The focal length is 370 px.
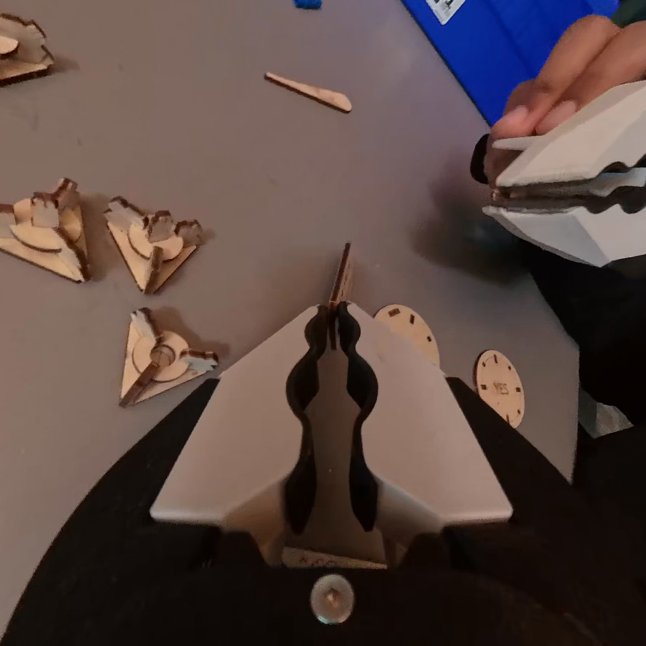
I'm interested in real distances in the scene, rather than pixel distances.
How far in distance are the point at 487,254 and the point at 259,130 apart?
19.1cm

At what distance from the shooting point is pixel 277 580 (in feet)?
0.165

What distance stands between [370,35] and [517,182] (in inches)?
9.80

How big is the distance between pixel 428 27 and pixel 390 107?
0.437ft

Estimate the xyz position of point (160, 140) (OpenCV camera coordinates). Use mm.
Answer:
(-67, -75, 162)

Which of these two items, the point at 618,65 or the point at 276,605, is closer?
the point at 276,605

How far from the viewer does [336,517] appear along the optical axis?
0.488 ft

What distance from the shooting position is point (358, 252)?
20.8 centimetres

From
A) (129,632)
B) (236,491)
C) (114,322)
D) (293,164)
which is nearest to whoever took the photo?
(129,632)

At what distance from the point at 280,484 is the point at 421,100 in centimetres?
32.8

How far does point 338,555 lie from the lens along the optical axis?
0.471 feet

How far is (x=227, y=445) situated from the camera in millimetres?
77

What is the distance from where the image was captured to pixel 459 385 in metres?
0.092

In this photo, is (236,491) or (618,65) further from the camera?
(618,65)

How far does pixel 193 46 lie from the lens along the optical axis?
189mm

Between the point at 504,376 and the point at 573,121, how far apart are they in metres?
0.169

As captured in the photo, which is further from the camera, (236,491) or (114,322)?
(114,322)

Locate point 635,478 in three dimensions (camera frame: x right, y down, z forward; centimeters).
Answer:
(20.5, 10.2, 22.9)

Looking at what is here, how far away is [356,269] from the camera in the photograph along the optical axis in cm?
20.3

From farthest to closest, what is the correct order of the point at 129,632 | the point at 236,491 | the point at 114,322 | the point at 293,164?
the point at 293,164
the point at 114,322
the point at 236,491
the point at 129,632

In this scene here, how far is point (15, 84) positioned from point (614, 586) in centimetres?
20.9

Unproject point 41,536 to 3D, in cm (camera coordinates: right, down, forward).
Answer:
(-7.6, 5.8, 10.1)

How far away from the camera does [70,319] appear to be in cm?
12.2
